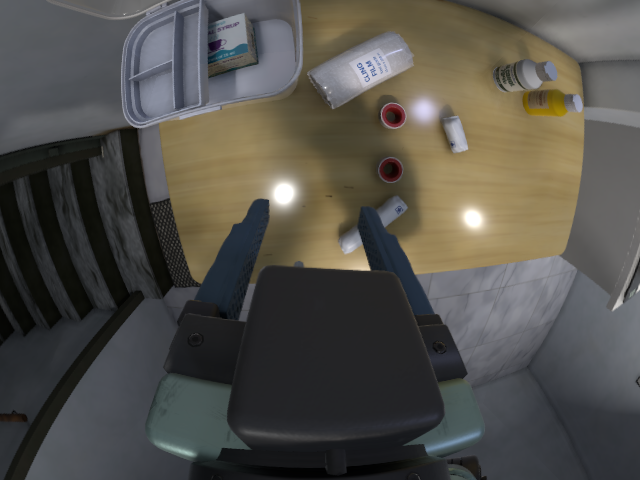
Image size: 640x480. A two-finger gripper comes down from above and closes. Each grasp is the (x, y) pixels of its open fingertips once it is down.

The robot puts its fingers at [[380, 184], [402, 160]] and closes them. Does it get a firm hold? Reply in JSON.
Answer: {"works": true}

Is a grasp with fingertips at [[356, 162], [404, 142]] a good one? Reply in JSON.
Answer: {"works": false, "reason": "slips"}

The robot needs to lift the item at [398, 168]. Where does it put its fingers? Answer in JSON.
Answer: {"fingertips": [[379, 186], [395, 150]]}

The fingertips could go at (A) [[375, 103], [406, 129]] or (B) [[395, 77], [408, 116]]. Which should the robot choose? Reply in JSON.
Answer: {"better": "A", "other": "slips"}

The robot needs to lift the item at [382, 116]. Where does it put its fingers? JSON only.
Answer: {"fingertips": [[383, 97], [398, 135]]}

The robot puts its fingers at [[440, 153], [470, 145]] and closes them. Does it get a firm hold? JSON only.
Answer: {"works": true}

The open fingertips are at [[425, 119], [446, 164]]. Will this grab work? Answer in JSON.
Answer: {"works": false, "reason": "misses"}

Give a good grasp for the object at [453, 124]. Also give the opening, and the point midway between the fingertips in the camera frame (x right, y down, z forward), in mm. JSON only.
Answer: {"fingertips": [[437, 115], [463, 152]], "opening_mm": 65, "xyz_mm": [179, -144, 274]}

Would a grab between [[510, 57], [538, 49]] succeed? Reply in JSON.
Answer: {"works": false, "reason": "slips"}

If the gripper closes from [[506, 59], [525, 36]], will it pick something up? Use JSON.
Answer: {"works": false, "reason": "misses"}

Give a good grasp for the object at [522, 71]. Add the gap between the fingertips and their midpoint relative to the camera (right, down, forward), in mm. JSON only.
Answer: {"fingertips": [[526, 53], [539, 93]], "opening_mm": 55, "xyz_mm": [272, -212, 166]}

